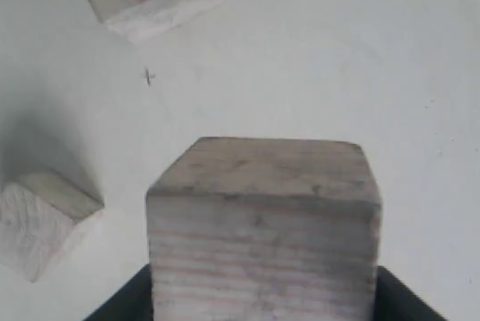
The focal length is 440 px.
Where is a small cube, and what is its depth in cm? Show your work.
Pixel: (35, 223)
Edge pixels: (3, 191), (63, 245)
Size in pixels = √((63 - 3)² + (245 - 191)²) = 81 px
Physical size ≈ 3.8 cm
Depth = focal length × physical size / size in pixels = 440 × 3.8 / 81 = 20.6 cm
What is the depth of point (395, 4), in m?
0.242
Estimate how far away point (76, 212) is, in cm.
22.7
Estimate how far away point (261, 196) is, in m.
0.089
